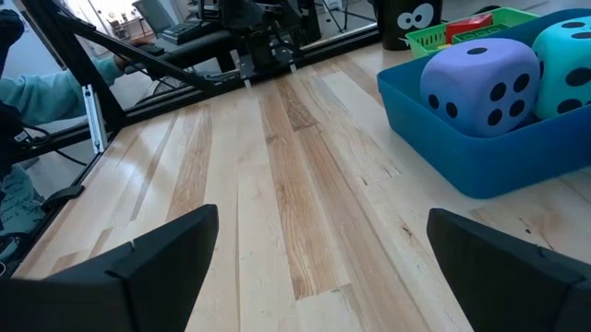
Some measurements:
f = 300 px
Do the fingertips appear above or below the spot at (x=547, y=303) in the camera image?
In the camera image, the fingertips are above the spot at (x=547, y=303).
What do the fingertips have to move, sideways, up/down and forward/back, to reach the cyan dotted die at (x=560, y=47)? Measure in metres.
Should be 0.221 meters to the right, 0.063 meters up and 0.184 meters forward.
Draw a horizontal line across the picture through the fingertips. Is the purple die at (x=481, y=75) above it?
Yes.
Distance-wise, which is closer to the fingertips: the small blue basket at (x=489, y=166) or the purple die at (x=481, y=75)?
The small blue basket is nearest.
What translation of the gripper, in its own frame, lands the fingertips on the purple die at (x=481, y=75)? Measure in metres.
The TCP reaches the purple die at (x=481, y=75) after a tool-frame translation of 0.154 meters to the right, 0.040 meters up and 0.180 meters forward.
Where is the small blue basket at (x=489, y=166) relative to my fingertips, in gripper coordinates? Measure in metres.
The fingertips will meet the small blue basket at (x=489, y=166) after a gripper-frame move of 0.137 meters to the right, 0.023 meters down and 0.116 meters forward.
